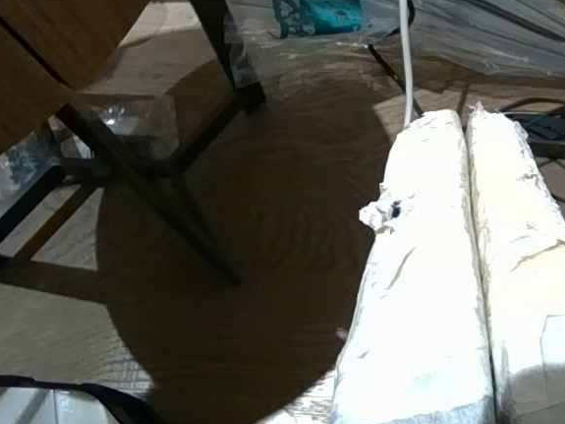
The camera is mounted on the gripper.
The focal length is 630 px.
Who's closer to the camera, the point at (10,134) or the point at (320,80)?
The point at (10,134).

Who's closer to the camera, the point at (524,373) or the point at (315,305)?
The point at (524,373).

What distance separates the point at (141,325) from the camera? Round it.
30 inches.

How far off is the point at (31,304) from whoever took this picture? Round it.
31 inches.

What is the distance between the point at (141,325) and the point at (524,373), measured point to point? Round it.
28 inches.

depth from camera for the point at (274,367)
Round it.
28 inches.

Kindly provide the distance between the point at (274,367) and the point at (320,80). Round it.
14 inches.

